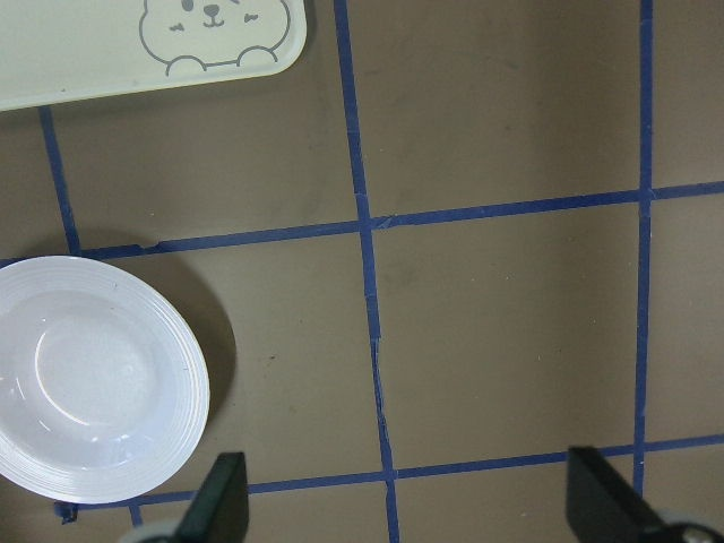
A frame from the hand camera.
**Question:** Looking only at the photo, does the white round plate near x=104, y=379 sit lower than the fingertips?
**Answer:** No.

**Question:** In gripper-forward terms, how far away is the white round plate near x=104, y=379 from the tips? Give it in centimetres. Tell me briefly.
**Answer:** About 30 centimeters along the axis.

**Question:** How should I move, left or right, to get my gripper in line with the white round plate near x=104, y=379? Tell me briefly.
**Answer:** Going by the photo, left.

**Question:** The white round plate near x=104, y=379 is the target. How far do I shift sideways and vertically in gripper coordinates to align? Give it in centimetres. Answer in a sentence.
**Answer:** It's 24 centimeters left and 7 centimeters down.

